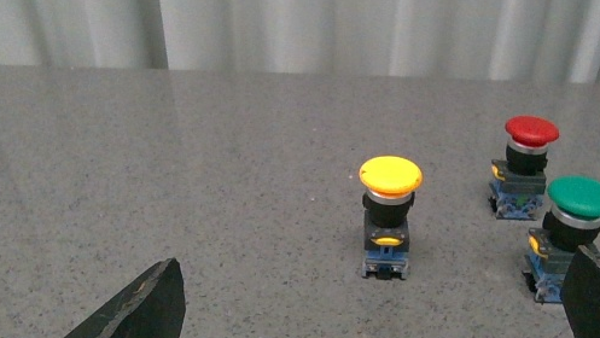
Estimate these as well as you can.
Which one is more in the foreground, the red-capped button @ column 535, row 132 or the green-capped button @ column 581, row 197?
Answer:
the green-capped button
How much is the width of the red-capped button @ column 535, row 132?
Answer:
approximately 1.4 inches
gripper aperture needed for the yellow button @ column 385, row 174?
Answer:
approximately 1.5 inches
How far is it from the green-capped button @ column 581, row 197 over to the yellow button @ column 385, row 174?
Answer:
approximately 4.4 inches
